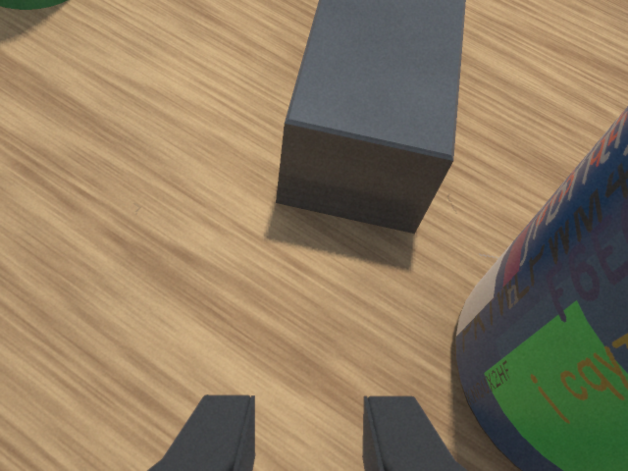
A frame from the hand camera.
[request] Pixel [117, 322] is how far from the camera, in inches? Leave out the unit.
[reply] 6.5
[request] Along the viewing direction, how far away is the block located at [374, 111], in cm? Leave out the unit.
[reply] 16.1
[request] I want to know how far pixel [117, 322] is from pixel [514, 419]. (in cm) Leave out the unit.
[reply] 11.0
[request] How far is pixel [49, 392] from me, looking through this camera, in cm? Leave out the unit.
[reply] 15.4
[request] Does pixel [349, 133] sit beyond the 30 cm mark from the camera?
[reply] no
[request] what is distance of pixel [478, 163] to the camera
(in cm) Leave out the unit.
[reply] 21.1
